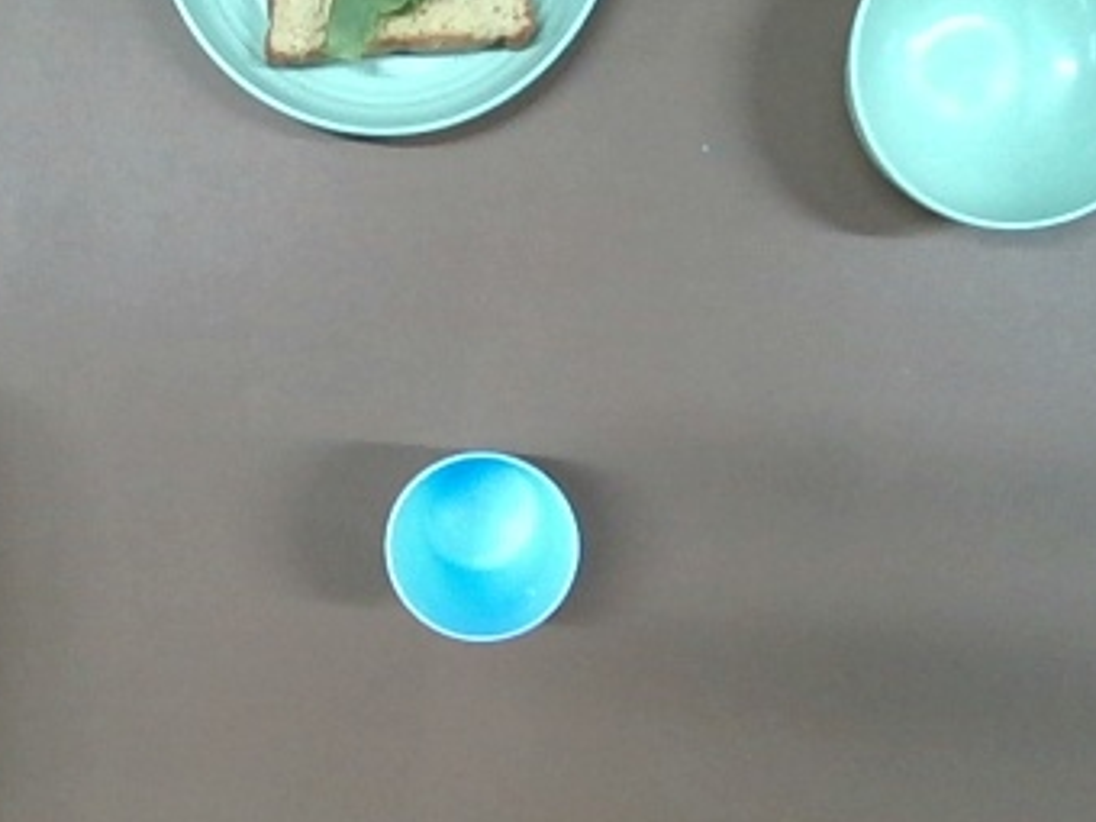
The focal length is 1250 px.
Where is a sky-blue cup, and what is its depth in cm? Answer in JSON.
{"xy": [481, 530], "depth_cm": 57.4}
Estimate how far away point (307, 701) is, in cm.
60.0
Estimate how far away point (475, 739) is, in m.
0.598
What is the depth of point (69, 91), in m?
0.567
